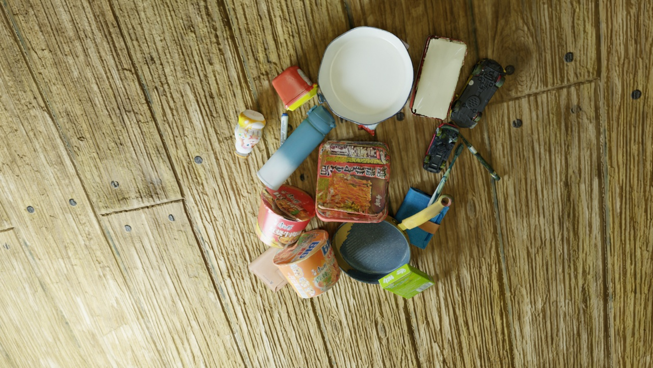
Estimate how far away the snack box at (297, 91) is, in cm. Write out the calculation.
Edge pixels: (285, 108), (317, 84)
True size across the view ≈ 8.7 cm
Size in pixels = sqrt((317 - 285)^2 + (108 - 84)^2) = 40 px
Focal length ≈ 470 px
Depth = focal length * true size / size in pixels = 470 * 8.7 / 40 = 102.2 cm
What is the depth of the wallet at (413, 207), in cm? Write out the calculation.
Edge pixels: (430, 196), (408, 237)
True size across the view ≈ 11.3 cm
Size in pixels = sqrt((430 - 408)^2 + (237 - 196)^2) = 47 px
Depth = focal length * true size / size in pixels = 470 * 11.3 / 47 = 113.0 cm
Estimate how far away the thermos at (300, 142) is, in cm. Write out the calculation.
Edge pixels: (328, 111), (262, 183)
True size across the view ≈ 22.4 cm
Size in pixels = sqrt((328 - 262)^2 + (183 - 111)^2) = 98 px
Depth = focal length * true size / size in pixels = 470 * 22.4 / 98 = 107.4 cm
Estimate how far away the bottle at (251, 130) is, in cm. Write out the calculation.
Edge pixels: (254, 110), (240, 157)
True size across the view ≈ 11.3 cm
Size in pixels = sqrt((254 - 240)^2 + (157 - 110)^2) = 49 px
Depth = focal length * true size / size in pixels = 470 * 11.3 / 49 = 108.4 cm
